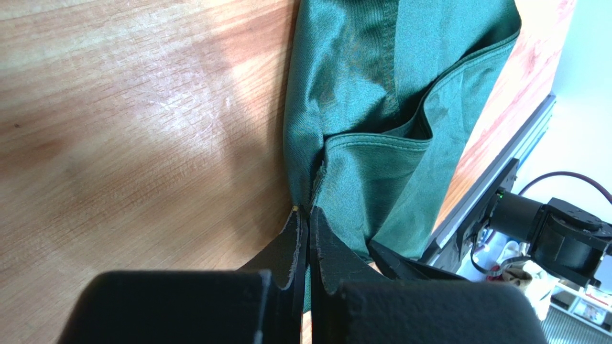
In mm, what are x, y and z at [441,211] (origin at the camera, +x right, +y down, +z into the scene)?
(152, 43, 360)

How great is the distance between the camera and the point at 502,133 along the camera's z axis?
428 mm

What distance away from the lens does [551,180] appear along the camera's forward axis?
0.66 m

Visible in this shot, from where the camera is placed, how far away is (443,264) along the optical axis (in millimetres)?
418

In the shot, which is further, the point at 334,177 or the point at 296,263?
the point at 334,177

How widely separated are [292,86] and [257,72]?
19 mm

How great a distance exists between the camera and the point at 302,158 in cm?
15.7

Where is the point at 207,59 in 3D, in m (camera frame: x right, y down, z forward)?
(-0.038, -0.042, 0.114)

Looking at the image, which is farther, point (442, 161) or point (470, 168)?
point (470, 168)

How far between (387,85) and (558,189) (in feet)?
2.19

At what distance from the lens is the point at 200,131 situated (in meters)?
0.12

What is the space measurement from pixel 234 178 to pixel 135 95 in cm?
5.4

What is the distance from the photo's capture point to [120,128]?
10.2cm

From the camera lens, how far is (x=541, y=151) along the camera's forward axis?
68.0cm

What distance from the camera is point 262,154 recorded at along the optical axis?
147 mm

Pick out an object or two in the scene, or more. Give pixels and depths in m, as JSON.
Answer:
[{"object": "green apron", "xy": [373, 129], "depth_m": 0.199}]

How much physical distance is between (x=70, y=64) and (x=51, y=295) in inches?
3.03

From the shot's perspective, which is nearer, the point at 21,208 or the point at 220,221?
the point at 21,208
